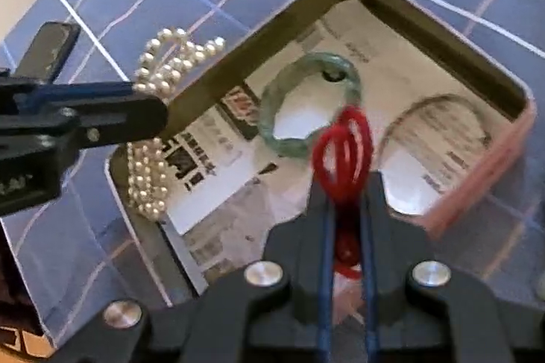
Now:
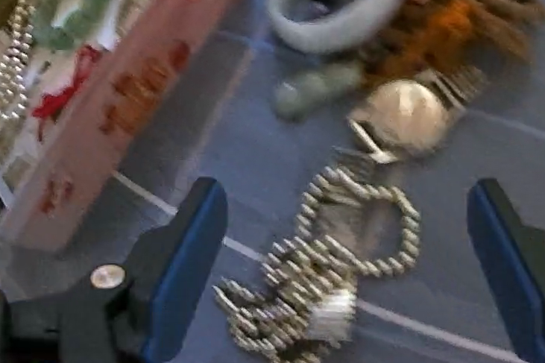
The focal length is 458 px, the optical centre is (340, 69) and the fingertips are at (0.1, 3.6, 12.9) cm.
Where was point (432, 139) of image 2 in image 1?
out of view
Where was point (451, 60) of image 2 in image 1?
out of view
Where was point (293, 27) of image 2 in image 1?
out of view
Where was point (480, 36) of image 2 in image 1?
out of view
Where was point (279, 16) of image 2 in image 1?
out of view
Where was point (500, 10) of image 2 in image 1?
out of view
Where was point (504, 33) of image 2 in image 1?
out of view
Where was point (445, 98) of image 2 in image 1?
out of view
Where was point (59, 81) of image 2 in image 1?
[294, 194]
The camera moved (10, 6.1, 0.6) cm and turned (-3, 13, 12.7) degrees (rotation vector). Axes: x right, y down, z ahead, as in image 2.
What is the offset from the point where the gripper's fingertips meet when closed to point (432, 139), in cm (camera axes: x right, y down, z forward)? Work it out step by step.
In image 1: out of view, so can't triangulate
Depth ~ 18.5 cm
Right of the camera = (x - centre x) * depth / focal length = (432 - 340) * 18.5 / 458 = 3.7 cm
Down from the camera = (y - centre y) * depth / focal length = (139 - 69) * 18.5 / 458 = 2.8 cm
Offset = (right, down, depth) - fingertips = (3.7, 2.8, 18.5) - (0.1, 3.6, 12.9) = (3.6, -0.8, 5.6) cm
If I closed now, would that point be between the fingertips? no
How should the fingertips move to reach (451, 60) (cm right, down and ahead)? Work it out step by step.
In image 1: out of view, so can't triangulate
Depth ~ 19.1 cm
Right of the camera = (x - centre x) * depth / focal length = (451 - 340) * 19.1 / 458 = 4.6 cm
Down from the camera = (y - centre y) * depth / focal length = (60 - 69) * 19.1 / 458 = -0.4 cm
Offset = (right, down, depth) - fingertips = (4.6, -0.4, 19.1) - (0.1, 3.6, 12.9) = (4.5, -4.0, 6.2) cm
If I closed now, would that point be between the fingertips? no
